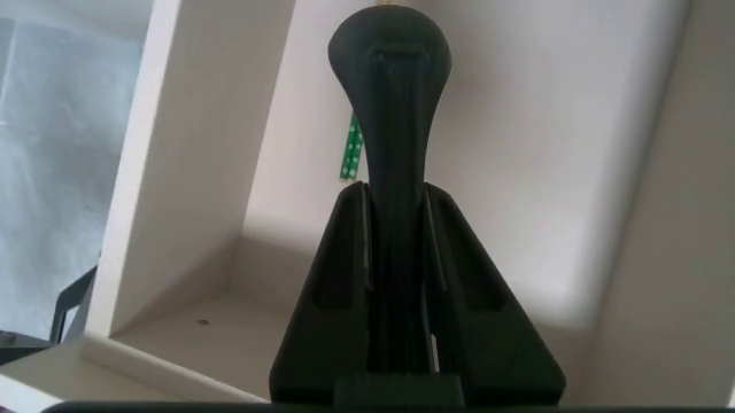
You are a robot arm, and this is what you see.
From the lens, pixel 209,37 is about 27.6 cm away.
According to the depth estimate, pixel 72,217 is 84.5 cm from the camera.
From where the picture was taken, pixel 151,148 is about 25.4 cm away.
